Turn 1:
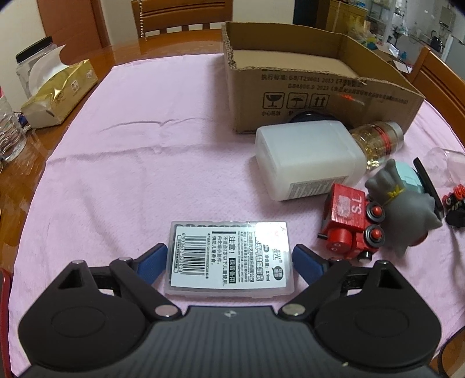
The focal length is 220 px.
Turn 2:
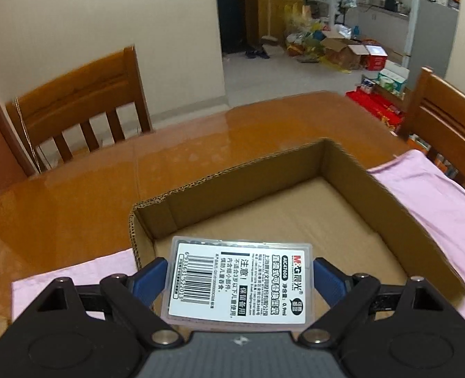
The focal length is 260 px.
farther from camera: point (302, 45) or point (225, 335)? point (302, 45)
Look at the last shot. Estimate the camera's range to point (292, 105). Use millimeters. 531 mm
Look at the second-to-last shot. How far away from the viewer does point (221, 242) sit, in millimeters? 154 mm
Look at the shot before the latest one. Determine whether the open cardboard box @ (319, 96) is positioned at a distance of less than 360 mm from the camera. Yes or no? yes
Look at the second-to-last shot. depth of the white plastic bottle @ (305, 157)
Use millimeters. 156 mm
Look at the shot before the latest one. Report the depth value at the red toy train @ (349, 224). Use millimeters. 138 mm
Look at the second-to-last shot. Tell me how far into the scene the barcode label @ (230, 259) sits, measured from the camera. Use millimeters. 147 mm
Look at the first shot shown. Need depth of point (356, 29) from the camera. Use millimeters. 2294 mm
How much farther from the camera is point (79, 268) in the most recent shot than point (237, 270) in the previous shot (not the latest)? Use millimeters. 143 mm
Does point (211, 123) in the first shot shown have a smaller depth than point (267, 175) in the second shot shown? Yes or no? yes
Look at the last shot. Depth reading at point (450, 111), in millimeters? 378 mm
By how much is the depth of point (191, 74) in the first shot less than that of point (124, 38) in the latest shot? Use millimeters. 1156 mm
